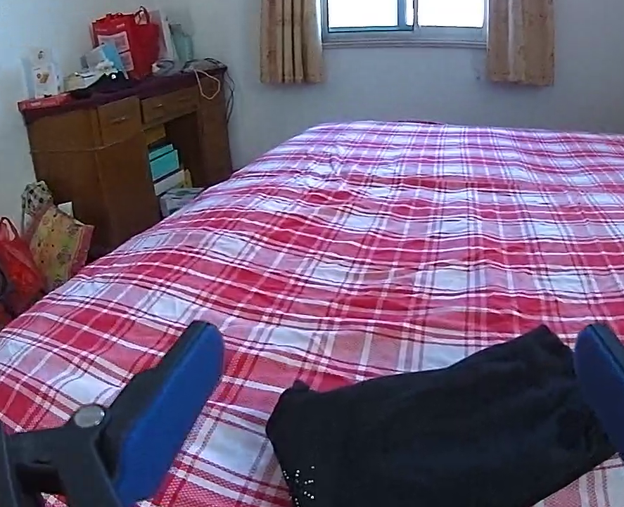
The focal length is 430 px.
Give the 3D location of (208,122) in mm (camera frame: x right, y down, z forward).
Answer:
(-571, -678, 2185)

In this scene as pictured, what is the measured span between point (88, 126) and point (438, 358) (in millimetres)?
1521

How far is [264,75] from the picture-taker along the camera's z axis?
215.5cm

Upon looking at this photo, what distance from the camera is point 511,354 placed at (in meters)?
0.34

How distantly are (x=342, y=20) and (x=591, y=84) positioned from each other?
1400mm

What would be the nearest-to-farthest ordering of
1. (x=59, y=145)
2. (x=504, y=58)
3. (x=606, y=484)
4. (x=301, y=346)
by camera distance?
1. (x=606, y=484)
2. (x=301, y=346)
3. (x=59, y=145)
4. (x=504, y=58)

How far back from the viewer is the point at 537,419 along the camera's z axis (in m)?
0.27

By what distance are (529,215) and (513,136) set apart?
645 mm

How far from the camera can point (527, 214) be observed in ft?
2.09

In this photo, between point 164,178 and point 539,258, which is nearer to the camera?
point 539,258

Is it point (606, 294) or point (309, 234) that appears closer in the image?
point (606, 294)

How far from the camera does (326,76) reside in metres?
2.18

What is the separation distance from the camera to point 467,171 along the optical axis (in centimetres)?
84.6

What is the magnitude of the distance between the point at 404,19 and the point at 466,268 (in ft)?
6.43

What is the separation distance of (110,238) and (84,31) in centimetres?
104.4

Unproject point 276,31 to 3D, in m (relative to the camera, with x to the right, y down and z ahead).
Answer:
(-0.227, -1.140, 2.035)

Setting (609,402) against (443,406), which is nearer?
(609,402)

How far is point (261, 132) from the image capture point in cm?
239.7

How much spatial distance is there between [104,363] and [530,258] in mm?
511

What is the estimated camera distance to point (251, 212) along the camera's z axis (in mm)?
692

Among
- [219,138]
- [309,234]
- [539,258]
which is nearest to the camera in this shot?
[539,258]

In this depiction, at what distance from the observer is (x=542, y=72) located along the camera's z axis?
1757 millimetres

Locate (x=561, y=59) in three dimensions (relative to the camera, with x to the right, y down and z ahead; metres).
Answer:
(1.240, -0.978, 1.754)
